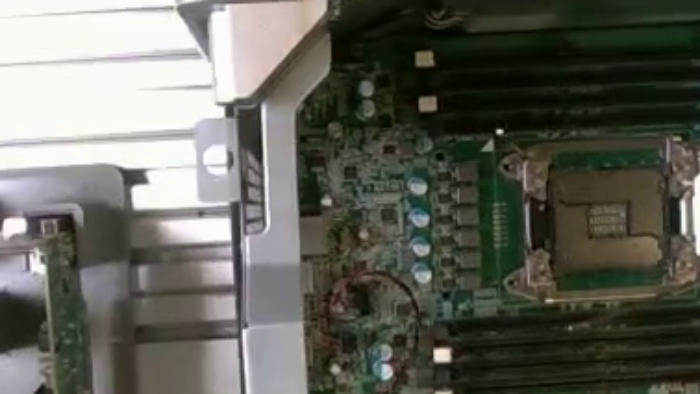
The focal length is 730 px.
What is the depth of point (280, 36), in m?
0.199
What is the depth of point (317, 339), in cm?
34.9
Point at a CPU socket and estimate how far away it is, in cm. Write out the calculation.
Position in the image: (606, 202)
Opposite edges: (524, 223), (689, 217)
Size in the image = sqrt((689 - 524)**2 + (223 - 217)**2) = 165 px
Actual size ~ 7.8 cm
Depth = focal length * actual size / size in the image = 730 * 7.8 / 165 = 34.5 cm
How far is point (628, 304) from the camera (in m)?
0.349
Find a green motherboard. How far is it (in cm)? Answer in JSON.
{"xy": [599, 250], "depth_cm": 34.8}
